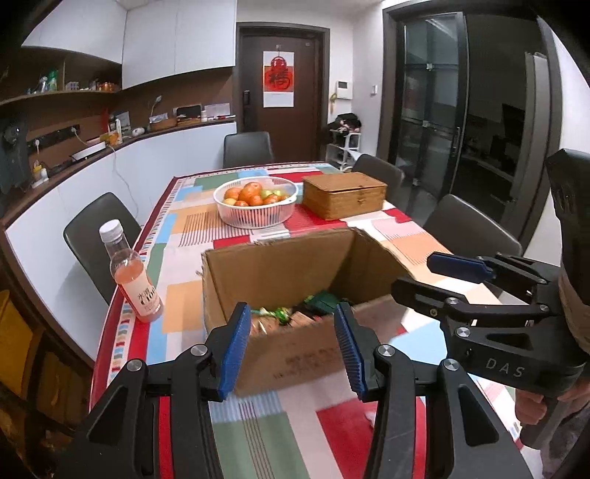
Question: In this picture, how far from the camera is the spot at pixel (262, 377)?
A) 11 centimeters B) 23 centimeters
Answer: B) 23 centimeters

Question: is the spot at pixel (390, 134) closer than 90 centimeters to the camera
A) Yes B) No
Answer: B) No

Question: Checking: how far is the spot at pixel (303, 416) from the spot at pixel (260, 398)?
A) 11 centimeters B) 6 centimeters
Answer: B) 6 centimeters

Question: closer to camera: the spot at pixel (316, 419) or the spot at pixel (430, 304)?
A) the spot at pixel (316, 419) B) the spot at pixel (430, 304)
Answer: B) the spot at pixel (430, 304)

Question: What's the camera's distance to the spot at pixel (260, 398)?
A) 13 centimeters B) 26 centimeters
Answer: B) 26 centimeters

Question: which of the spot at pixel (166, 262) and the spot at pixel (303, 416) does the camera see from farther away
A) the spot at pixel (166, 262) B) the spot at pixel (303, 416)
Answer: A) the spot at pixel (166, 262)

